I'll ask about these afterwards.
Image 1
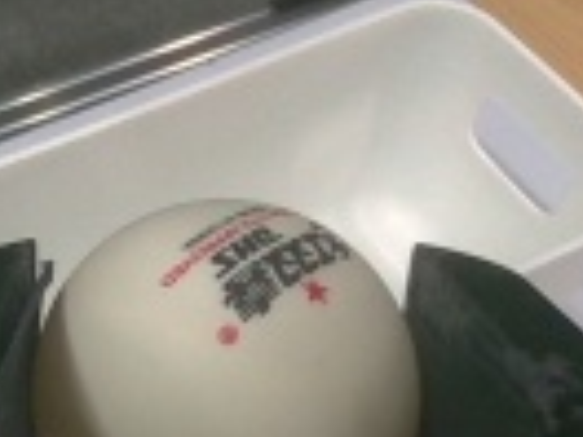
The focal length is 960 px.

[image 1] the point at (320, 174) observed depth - 350 mm
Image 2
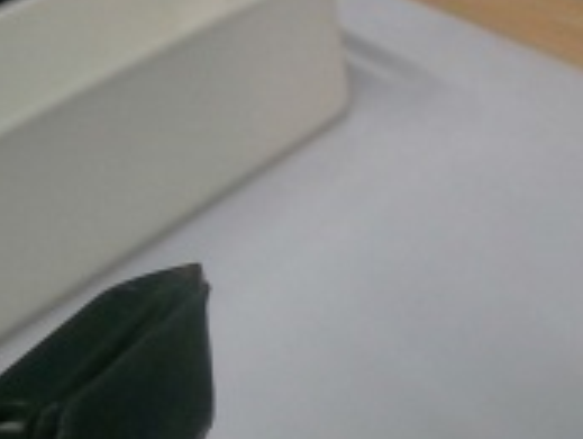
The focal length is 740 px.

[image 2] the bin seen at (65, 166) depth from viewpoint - 334 mm
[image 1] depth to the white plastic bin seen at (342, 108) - 331 mm
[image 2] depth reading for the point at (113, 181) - 351 mm
